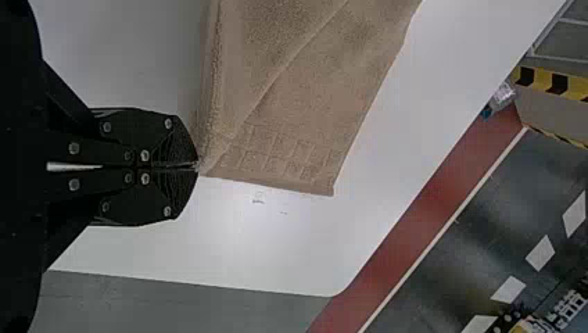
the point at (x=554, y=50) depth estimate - 1.86 m
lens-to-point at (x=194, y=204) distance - 0.33 m
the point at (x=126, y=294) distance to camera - 1.35 m
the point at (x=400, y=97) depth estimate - 0.42 m
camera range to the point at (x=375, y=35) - 0.33 m
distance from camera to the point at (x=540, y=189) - 3.75 m
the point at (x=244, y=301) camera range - 1.79 m
